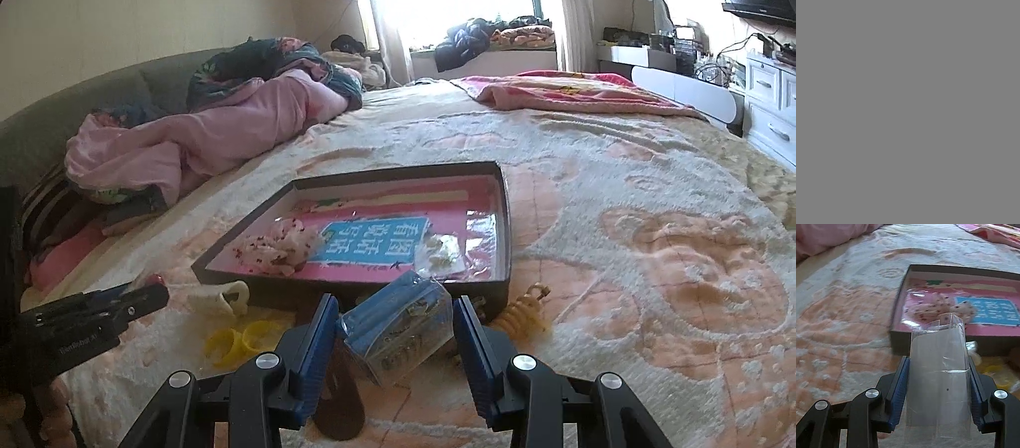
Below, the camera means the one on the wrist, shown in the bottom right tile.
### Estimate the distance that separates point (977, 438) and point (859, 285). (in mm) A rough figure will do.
362 mm

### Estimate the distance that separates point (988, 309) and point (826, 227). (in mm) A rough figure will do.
648 mm

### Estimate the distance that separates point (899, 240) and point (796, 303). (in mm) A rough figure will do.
498 mm

